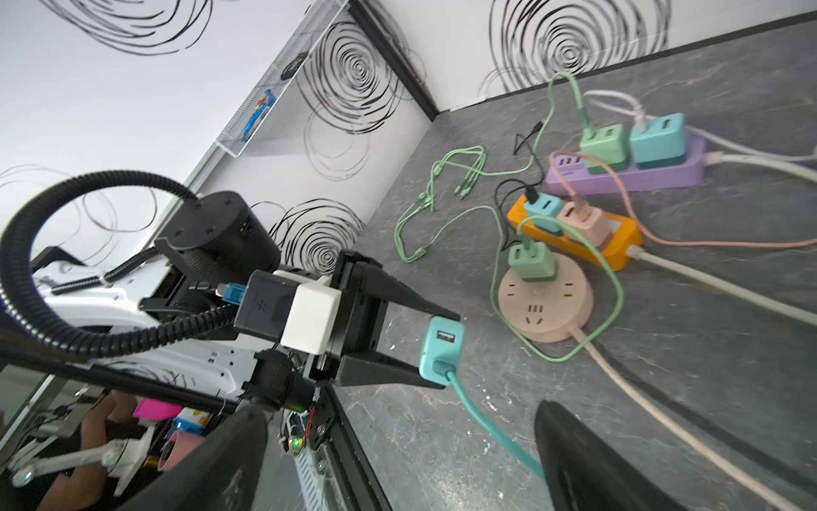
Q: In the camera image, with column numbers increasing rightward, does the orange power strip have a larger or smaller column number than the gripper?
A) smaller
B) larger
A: B
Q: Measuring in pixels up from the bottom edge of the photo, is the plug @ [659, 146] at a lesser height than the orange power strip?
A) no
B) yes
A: A
